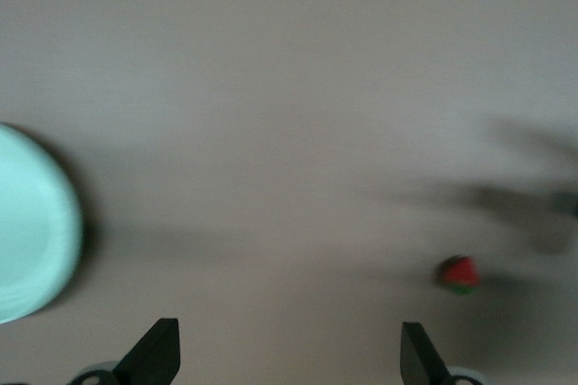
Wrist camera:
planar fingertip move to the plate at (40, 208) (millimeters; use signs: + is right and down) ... (-252, -37)
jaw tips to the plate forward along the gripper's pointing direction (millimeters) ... 197
